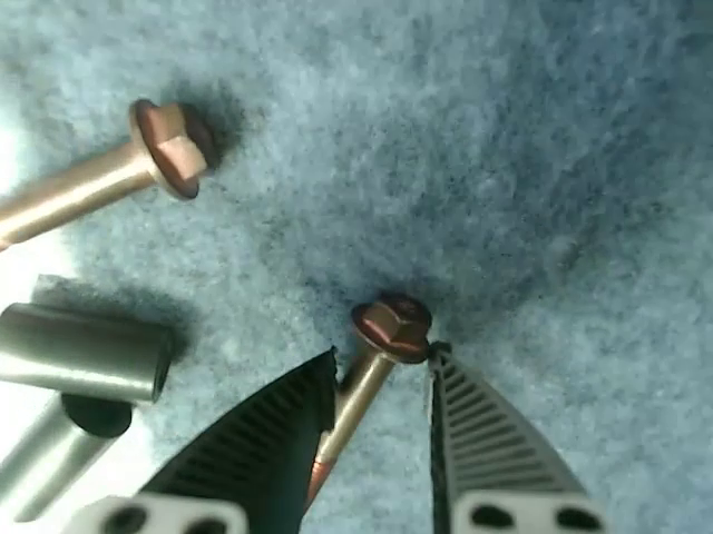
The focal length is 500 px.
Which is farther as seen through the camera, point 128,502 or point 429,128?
point 429,128

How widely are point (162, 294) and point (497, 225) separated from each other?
80mm

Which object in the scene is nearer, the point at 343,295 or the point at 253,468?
the point at 253,468

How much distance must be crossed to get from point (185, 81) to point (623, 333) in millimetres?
124

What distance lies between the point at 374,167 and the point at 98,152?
0.057m

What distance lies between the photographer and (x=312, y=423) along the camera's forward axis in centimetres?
10.6

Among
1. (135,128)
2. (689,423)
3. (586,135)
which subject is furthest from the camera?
(689,423)

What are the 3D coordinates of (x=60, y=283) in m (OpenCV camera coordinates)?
(-0.067, 0.004, 0.115)

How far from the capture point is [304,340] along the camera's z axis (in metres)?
0.127

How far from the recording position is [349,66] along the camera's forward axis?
100 mm

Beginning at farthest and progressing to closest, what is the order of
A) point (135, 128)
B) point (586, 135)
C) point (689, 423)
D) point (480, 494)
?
1. point (689, 423)
2. point (586, 135)
3. point (135, 128)
4. point (480, 494)

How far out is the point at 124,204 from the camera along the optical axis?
108 mm

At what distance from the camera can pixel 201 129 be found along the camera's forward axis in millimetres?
98

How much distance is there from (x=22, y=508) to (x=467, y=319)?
12.0cm

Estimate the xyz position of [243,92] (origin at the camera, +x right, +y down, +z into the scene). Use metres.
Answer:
(-0.022, -0.034, 0.100)

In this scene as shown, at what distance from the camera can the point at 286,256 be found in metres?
0.117

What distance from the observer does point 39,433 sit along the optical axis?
11.8 cm

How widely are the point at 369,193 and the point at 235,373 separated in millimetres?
58

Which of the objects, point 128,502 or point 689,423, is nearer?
point 128,502

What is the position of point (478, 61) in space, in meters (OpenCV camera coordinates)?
(0.025, -0.041, 0.102)

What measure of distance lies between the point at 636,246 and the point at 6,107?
14.2 centimetres

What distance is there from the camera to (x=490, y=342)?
0.133 metres

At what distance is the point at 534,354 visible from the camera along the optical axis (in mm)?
136
